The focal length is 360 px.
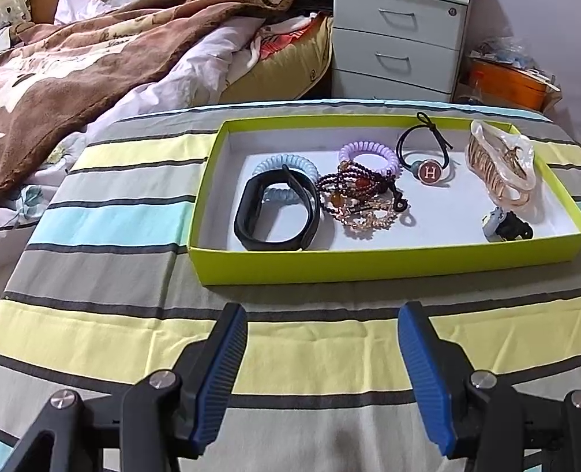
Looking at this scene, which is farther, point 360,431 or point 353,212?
point 353,212

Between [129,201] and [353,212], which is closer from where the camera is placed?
[353,212]

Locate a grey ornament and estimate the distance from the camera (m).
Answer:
(493,225), 0.219 m

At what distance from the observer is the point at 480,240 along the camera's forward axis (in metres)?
0.230

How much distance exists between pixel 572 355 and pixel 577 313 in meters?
0.035

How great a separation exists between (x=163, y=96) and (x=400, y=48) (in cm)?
69.0

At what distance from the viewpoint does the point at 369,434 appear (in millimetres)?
152

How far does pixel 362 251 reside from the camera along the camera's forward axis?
0.190 metres

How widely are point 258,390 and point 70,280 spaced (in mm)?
159

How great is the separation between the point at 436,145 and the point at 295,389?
9.91 inches

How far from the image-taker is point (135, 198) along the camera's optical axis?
0.281 metres

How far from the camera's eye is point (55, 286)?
21.8cm

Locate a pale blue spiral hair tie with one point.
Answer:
(293, 161)

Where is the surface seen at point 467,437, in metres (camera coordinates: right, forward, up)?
(0.037, 0.061, -0.044)

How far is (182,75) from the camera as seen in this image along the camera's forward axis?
587mm

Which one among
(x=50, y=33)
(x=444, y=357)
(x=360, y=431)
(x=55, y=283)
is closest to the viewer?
(x=444, y=357)

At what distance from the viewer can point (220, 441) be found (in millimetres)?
153

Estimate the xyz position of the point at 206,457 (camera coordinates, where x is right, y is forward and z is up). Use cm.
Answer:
(-4.3, 14.7, -10.9)

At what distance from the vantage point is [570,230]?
21.2cm
